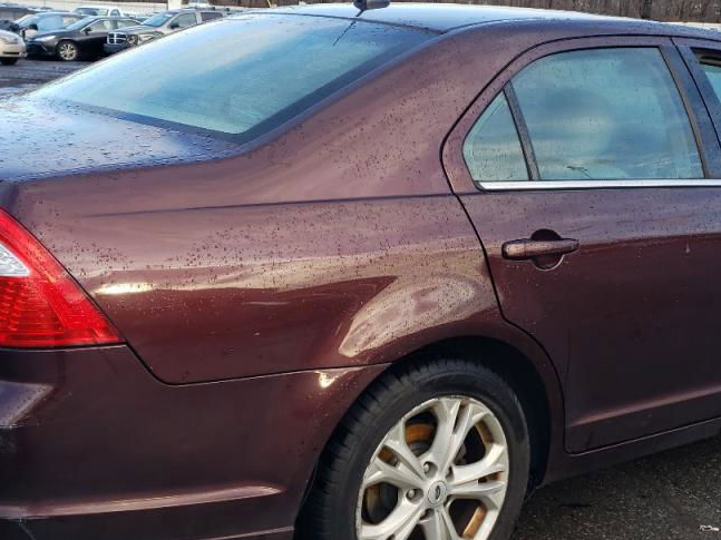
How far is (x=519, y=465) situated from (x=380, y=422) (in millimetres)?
564

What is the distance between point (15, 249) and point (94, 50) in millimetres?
35258

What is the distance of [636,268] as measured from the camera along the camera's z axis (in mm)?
3213

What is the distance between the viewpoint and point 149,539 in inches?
99.4

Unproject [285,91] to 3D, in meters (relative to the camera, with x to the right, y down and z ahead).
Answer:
(-0.20, -0.49, 3.05)

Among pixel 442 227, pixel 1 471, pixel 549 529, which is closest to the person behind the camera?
pixel 1 471

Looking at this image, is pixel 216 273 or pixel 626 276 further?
pixel 626 276

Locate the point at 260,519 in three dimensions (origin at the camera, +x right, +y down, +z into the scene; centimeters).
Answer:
(-24, 60, 263)

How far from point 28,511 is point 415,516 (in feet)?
3.28

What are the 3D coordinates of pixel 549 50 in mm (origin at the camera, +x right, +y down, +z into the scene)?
(571, -660, 3286)

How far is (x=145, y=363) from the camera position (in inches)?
95.2

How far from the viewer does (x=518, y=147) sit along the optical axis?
3.11m

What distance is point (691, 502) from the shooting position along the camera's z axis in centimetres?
378

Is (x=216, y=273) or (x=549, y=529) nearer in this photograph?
(x=216, y=273)

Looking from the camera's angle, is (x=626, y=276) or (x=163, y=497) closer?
(x=163, y=497)

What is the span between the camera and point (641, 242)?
10.6ft

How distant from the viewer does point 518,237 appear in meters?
2.96

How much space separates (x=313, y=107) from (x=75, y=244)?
79 cm

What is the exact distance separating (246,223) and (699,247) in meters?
1.55

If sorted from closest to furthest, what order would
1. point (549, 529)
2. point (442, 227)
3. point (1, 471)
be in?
point (1, 471) → point (442, 227) → point (549, 529)

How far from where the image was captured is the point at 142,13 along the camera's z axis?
5216cm

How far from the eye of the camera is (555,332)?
10.0 feet

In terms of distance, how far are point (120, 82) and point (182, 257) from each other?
128 centimetres
